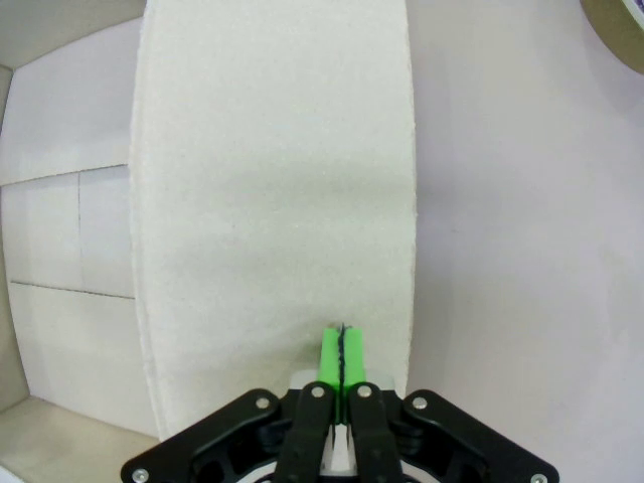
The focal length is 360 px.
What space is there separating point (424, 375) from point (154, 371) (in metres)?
0.17

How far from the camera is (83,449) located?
216 millimetres

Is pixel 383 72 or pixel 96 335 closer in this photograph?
pixel 383 72

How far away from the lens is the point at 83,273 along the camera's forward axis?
242 mm

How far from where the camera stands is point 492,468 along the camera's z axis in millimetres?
70

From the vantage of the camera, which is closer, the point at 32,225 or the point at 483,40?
the point at 483,40

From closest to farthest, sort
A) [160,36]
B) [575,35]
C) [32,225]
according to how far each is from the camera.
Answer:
1. [160,36]
2. [575,35]
3. [32,225]

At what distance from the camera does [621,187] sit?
7.75 inches

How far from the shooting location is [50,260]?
24.4 cm

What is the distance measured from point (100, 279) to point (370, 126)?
23.0 centimetres

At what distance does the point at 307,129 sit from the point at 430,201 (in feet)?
0.36

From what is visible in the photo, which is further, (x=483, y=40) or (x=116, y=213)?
(x=116, y=213)

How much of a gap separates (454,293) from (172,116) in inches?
7.41

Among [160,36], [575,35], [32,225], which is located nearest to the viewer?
[160,36]

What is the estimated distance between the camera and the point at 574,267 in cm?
20.8

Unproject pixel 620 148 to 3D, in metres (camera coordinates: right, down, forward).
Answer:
(0.224, -0.077, 0.193)

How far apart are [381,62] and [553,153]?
0.15 metres

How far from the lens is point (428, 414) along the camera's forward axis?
0.314 feet

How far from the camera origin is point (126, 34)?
21.5 centimetres

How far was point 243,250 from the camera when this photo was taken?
13.5 centimetres

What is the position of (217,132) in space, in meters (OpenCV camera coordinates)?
(-0.040, -0.046, 0.128)

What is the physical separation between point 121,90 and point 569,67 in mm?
331

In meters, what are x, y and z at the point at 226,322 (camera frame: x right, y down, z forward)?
(-0.038, 0.028, 0.139)
